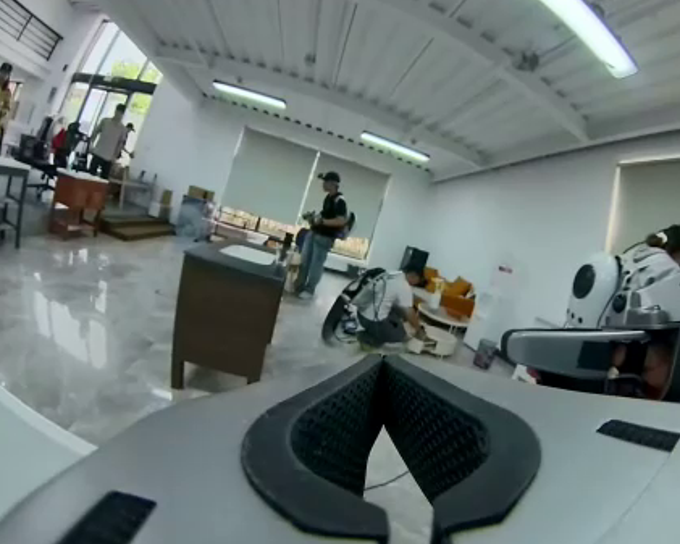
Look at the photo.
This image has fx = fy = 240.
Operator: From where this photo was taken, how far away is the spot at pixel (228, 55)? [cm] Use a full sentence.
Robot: In this image, the depth of the spot at pixel (228, 55) is roughly 255.6cm.
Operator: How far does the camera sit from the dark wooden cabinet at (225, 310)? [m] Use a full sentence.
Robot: Relative to the camera, the dark wooden cabinet at (225, 310) sits at a depth of 1.132m.
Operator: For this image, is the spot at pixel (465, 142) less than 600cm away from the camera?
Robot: Yes
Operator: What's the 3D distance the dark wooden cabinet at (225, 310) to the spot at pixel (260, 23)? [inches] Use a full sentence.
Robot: Taking depth into account, the dark wooden cabinet at (225, 310) and the spot at pixel (260, 23) are 114.6in apart.
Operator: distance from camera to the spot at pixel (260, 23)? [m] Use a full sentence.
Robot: The distance between the lens and the spot at pixel (260, 23) is 1.804m.
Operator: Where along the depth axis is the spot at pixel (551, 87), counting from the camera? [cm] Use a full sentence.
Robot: The spot at pixel (551, 87) sits 134.3cm from the camera.
